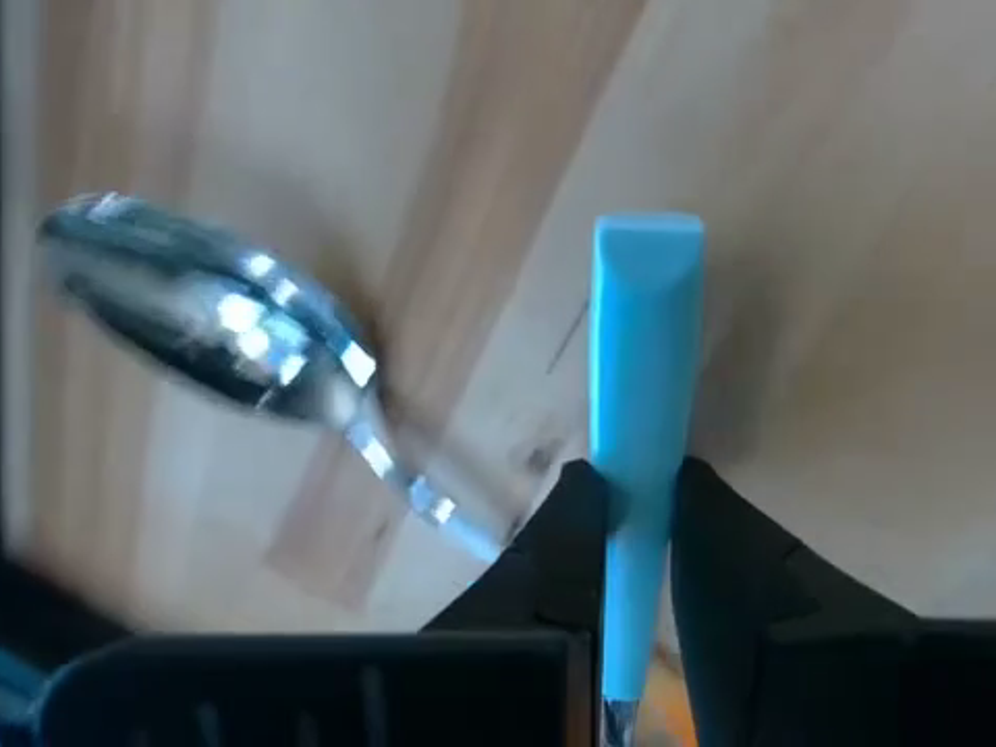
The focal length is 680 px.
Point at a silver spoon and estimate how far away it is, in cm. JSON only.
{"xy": [214, 308], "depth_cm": 9.7}
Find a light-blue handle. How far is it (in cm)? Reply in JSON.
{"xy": [646, 245], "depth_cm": 7.8}
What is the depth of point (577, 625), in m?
0.060
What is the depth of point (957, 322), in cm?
8.7
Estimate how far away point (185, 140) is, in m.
0.104
